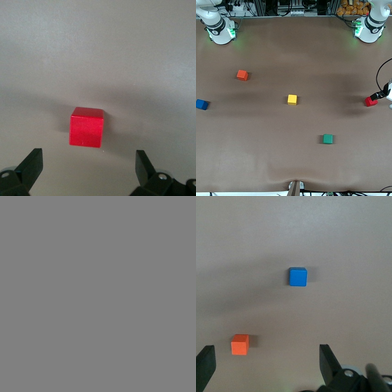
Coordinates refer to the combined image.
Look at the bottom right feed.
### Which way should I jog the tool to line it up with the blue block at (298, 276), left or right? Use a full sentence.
The blue block at (298, 276) is positioned to the gripper's right.

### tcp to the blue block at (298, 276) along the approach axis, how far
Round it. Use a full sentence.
The axial distance from the jaws to the blue block at (298, 276) is 36cm.

